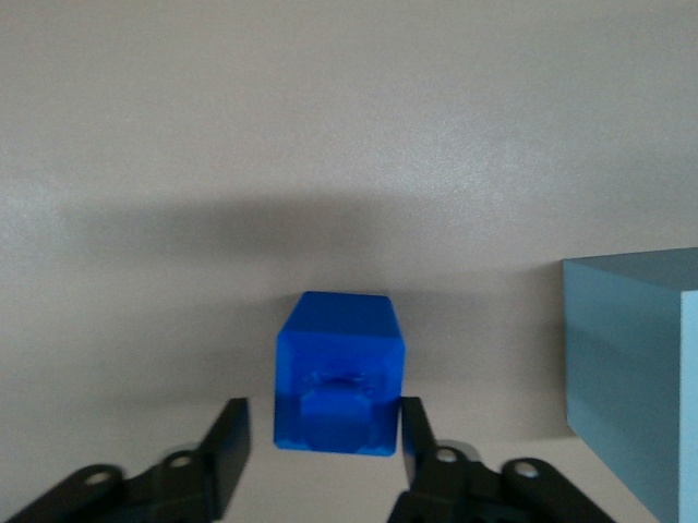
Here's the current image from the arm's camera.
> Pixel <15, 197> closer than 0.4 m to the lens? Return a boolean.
true
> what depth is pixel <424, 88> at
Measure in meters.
approximately 0.202 m
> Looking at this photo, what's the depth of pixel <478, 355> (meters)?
approximately 0.218 m
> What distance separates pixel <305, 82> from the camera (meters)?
approximately 0.202 m
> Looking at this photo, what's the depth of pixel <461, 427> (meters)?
approximately 0.223 m
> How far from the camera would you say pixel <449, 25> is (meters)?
approximately 0.199 m
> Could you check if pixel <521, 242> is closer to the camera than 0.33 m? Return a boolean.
true
